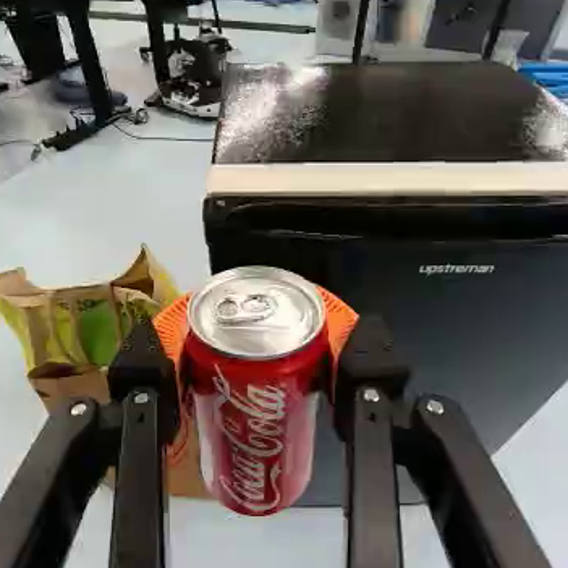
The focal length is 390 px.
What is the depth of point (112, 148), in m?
2.115
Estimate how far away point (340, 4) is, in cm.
307.3
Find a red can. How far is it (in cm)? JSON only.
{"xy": [258, 339], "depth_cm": 15.3}
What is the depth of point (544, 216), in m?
0.355
